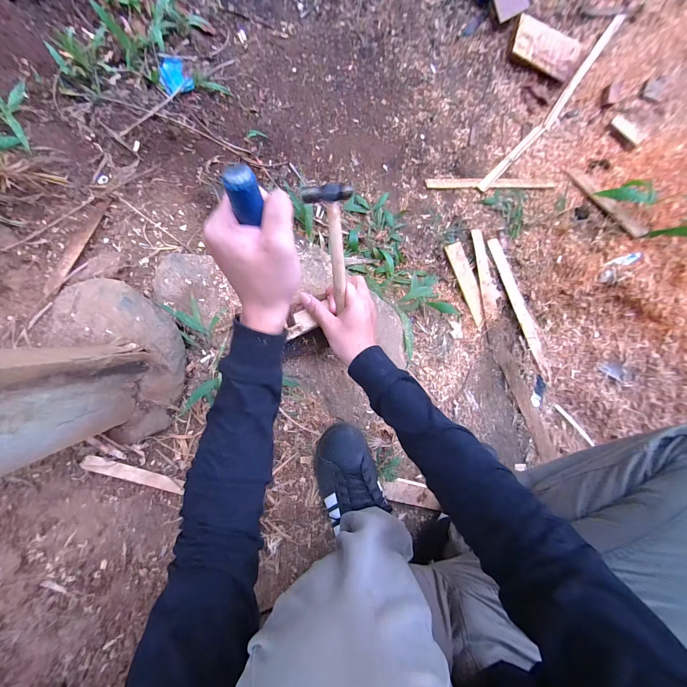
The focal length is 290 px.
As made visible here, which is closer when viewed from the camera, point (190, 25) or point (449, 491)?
point (449, 491)

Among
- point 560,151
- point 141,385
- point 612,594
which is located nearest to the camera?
point 612,594

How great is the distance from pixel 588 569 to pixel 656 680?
0.224 feet

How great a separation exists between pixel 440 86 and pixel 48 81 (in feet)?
3.12

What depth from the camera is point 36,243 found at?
0.47 meters

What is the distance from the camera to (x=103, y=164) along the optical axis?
547 mm

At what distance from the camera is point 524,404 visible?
2.376 feet

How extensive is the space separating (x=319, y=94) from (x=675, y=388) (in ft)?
3.62

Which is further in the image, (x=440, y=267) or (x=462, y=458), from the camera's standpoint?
(x=440, y=267)

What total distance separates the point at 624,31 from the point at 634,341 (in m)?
1.08

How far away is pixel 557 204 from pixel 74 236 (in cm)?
115.4

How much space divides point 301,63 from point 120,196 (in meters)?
0.60

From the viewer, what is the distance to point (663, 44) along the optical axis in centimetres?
101.4

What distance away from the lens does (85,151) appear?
0.55 m

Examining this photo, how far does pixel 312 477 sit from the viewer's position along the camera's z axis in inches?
20.84

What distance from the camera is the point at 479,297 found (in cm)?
75.4

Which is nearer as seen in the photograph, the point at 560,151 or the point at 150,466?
the point at 150,466

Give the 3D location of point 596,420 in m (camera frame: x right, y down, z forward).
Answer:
(0.615, 0.187, 0.713)

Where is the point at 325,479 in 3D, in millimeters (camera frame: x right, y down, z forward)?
(-32, 234, 502)

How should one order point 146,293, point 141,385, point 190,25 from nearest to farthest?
1. point 141,385
2. point 146,293
3. point 190,25

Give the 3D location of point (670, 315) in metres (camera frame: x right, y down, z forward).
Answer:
(0.792, -0.068, 0.711)

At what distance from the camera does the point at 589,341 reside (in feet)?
2.47

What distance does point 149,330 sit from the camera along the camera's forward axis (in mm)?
407
